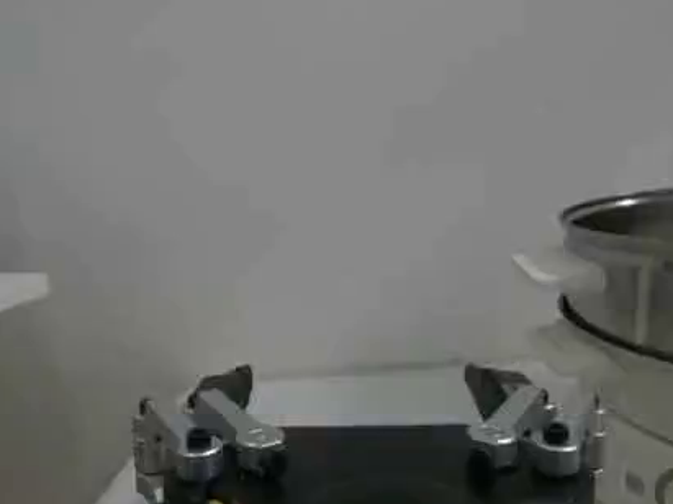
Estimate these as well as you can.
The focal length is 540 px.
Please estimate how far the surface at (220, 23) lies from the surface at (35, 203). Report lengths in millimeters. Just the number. 359
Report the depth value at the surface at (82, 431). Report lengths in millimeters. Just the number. 820
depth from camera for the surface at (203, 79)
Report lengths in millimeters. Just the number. 691
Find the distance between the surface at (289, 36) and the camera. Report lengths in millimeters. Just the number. 671
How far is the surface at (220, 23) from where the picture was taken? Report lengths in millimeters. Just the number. 675
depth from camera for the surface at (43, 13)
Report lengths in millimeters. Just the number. 691
